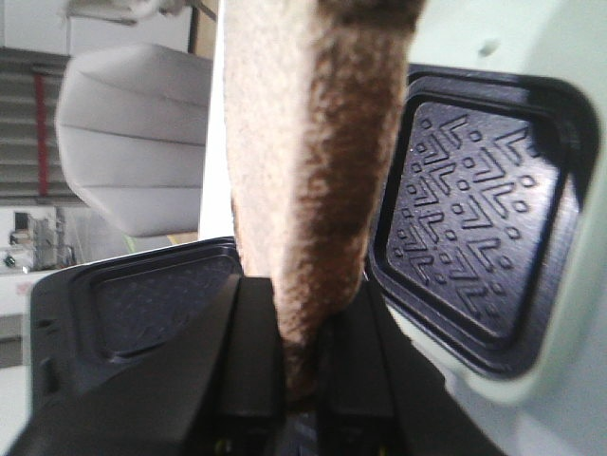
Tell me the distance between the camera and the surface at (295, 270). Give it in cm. The depth of the surface at (295, 270) is 8.8 centimetres.
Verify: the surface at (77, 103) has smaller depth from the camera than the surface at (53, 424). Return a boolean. false
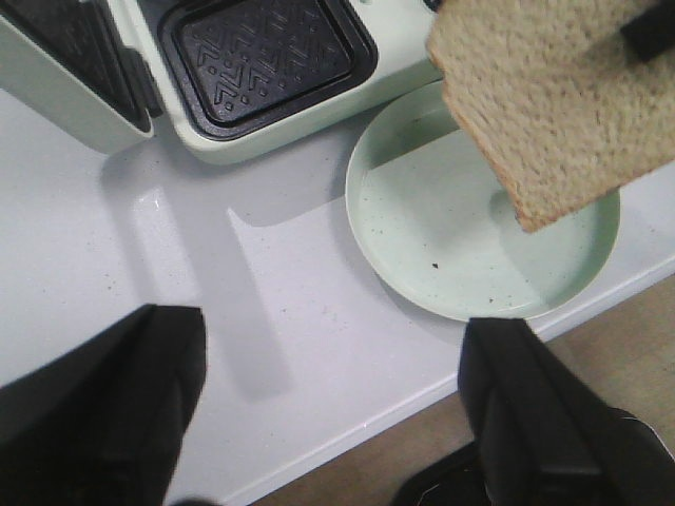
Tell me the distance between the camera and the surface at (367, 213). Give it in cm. The depth of the surface at (367, 213) is 37.1 centimetres.
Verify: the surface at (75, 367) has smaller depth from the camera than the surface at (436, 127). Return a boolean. true
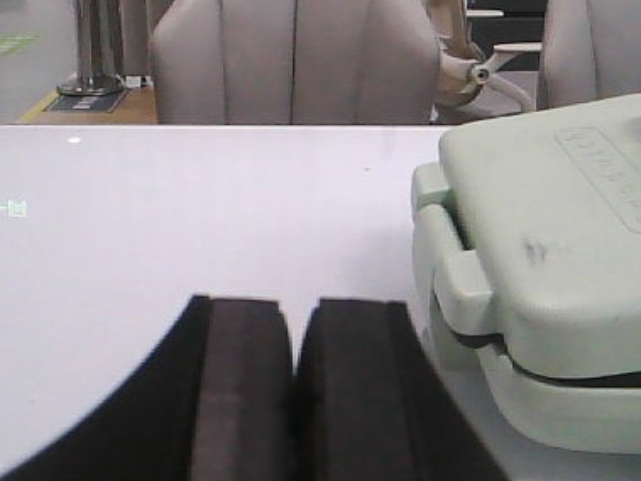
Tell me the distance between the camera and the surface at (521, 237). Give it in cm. The depth of the surface at (521, 237) is 41.4 centimetres.
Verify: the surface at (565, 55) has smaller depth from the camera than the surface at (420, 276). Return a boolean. false
